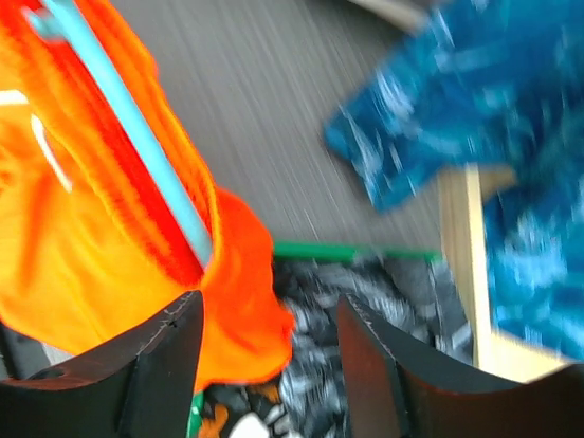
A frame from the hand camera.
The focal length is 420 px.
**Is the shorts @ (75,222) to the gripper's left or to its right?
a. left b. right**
a

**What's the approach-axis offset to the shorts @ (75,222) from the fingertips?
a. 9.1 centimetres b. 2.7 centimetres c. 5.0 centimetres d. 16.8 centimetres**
d

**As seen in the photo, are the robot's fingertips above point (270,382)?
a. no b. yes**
b

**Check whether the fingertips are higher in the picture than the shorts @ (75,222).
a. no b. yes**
a

